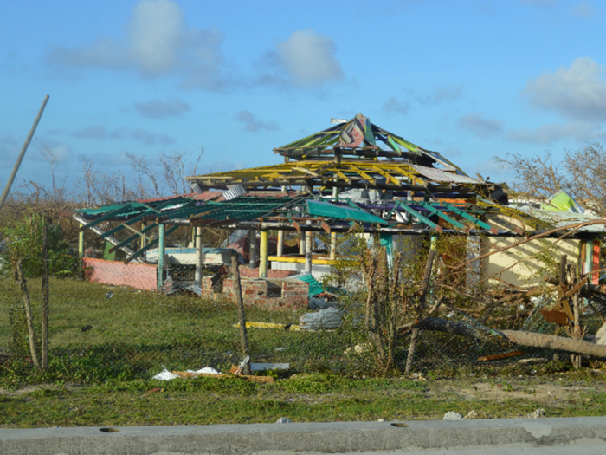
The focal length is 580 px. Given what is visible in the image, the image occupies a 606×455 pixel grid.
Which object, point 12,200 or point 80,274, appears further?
point 12,200

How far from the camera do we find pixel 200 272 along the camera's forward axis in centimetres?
1750

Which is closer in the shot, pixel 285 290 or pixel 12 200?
pixel 285 290

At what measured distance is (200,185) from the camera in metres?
17.9

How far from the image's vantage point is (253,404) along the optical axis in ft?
20.4

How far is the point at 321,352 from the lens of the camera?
9.26 metres

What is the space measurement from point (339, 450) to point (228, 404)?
1712 mm

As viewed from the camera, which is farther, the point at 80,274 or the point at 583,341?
the point at 80,274

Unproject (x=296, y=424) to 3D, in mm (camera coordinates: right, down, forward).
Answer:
(-58, 1758, 5207)

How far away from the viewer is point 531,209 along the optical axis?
14.6 meters

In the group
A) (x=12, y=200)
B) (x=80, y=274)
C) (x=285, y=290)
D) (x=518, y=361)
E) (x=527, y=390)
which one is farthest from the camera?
(x=12, y=200)

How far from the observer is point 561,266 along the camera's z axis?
861 centimetres

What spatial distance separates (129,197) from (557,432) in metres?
35.9

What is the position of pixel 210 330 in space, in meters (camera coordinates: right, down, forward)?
(-1.81, 2.03, 11.45)

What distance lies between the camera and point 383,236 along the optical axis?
15.3 metres

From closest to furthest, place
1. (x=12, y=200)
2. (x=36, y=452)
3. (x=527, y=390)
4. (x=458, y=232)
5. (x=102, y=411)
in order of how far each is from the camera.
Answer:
(x=36, y=452), (x=102, y=411), (x=527, y=390), (x=458, y=232), (x=12, y=200)

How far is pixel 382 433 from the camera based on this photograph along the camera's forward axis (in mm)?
5062

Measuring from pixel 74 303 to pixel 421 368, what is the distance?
9.86 m

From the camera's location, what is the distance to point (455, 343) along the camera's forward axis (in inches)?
354

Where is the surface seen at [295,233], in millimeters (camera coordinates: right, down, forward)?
(-323, 266, 25531)

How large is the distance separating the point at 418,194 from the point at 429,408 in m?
14.6

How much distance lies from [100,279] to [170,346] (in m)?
11.0

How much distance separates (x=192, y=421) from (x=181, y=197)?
12246mm
